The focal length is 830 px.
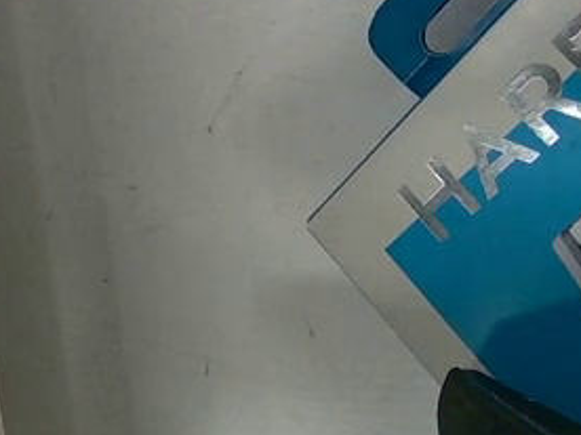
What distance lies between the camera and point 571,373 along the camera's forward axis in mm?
150

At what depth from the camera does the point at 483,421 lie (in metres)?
0.12

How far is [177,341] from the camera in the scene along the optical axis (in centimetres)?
24.0

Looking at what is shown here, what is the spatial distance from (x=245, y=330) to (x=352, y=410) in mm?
36

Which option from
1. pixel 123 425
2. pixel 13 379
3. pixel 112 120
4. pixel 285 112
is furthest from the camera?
pixel 13 379

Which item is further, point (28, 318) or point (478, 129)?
point (28, 318)

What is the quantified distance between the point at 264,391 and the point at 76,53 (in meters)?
0.11

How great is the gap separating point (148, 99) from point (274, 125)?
4.1 cm

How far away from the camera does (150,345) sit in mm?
246

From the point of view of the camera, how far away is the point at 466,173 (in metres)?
0.15

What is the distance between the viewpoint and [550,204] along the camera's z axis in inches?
5.78

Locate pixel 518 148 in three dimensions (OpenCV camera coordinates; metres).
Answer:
(0.039, -0.012, 0.148)

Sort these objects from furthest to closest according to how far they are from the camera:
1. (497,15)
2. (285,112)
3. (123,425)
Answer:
(123,425)
(285,112)
(497,15)

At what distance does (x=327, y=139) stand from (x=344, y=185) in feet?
0.13

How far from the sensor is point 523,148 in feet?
0.48

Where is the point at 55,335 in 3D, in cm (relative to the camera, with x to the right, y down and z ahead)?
(-7.8, 3.9, 26.8)

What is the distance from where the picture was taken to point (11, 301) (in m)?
0.28

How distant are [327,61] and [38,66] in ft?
0.32

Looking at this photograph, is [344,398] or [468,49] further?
[344,398]

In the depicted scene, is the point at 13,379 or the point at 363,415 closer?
the point at 363,415

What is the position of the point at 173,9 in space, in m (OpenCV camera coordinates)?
(-0.031, -0.054, 0.218)

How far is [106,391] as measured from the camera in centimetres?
26.0

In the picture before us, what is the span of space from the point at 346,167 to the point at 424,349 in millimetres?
55
